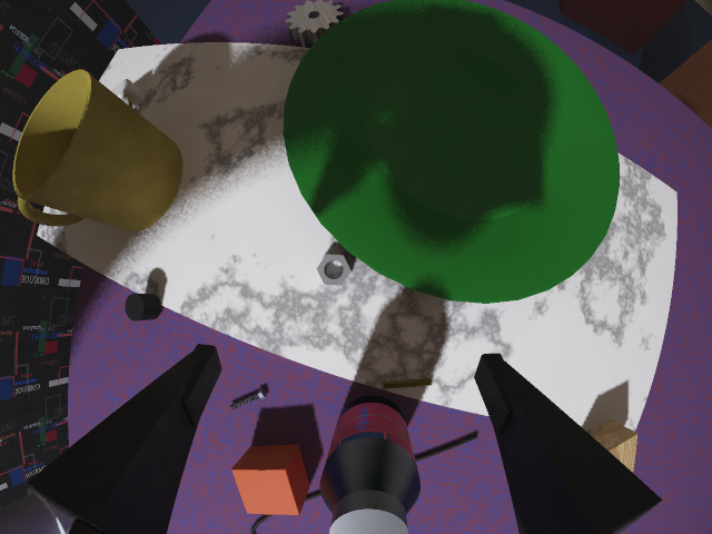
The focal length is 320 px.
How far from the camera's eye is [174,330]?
0.712ft

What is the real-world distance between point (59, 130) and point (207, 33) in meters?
0.180

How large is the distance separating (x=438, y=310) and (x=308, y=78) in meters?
0.192

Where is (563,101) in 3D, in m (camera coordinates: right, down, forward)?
(0.175, -0.139, 0.205)

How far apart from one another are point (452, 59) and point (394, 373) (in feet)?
0.819

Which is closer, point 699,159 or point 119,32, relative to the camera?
point 699,159

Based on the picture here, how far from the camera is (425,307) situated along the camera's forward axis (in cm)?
20.7

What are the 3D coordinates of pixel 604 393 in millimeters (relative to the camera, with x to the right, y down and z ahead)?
(204, 104, 192)

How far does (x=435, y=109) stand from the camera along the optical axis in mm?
215

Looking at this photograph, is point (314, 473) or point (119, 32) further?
point (119, 32)

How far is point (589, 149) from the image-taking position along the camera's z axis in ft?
0.646

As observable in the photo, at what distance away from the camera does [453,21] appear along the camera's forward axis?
213 mm

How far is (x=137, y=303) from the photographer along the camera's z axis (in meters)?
0.195

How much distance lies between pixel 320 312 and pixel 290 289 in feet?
0.083

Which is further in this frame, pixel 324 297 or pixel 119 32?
pixel 119 32

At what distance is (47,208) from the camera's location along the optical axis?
236 mm

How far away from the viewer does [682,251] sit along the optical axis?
0.651ft
